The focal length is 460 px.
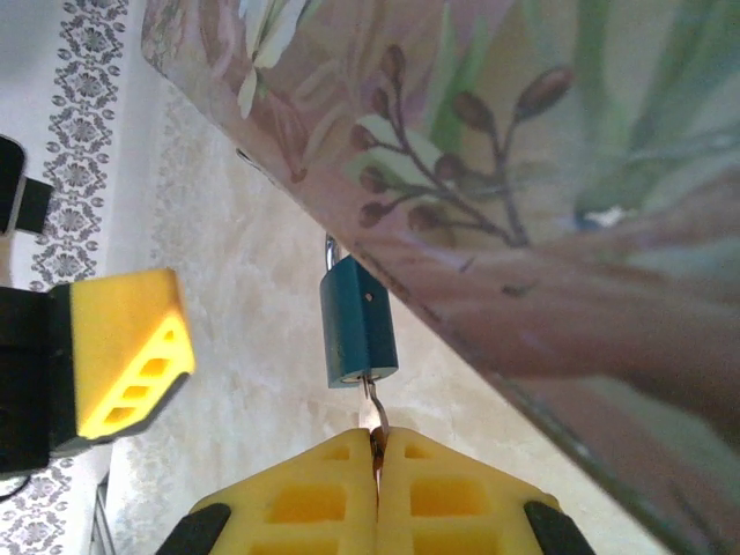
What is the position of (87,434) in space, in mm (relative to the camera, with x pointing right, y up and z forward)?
(-94, -50, 149)

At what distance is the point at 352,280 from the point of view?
3.71 inches

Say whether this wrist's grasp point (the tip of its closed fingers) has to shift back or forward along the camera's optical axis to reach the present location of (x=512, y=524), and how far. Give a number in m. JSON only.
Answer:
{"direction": "back", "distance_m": 0.035}

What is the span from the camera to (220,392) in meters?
0.305

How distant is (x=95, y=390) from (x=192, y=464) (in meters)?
0.219

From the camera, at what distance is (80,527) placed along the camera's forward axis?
0.628 metres

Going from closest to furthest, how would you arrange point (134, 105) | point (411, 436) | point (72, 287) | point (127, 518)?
1. point (411, 436)
2. point (72, 287)
3. point (127, 518)
4. point (134, 105)

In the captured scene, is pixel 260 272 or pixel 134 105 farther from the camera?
pixel 134 105

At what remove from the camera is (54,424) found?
0.524ft

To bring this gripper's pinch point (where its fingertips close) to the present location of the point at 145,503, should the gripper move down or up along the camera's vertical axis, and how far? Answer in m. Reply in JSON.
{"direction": "down", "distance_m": 0.178}

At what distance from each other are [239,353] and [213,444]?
0.074m

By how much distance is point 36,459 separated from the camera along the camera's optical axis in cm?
15.4

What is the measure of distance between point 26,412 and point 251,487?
0.137 meters

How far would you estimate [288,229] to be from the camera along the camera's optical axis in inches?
9.80

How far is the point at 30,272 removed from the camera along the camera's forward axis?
573 millimetres

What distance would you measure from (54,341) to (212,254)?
17.9 cm

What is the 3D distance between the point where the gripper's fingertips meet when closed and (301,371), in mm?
135

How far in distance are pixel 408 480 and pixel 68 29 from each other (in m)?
0.731

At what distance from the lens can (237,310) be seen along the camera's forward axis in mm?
295

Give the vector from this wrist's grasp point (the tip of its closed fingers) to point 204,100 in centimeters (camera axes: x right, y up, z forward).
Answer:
(-3.8, 7.6, 0.9)

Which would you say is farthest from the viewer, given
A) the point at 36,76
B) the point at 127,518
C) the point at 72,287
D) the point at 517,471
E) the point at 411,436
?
the point at 36,76

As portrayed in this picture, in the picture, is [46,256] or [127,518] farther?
[46,256]

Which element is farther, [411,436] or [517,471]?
[517,471]

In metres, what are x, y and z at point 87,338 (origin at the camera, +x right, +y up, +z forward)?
(-0.098, -0.019, 0.156)

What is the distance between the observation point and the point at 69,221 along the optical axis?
594 millimetres

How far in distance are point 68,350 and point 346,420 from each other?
0.108 metres

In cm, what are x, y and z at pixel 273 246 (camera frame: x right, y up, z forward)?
(-5.5, 2.0, 26.1)
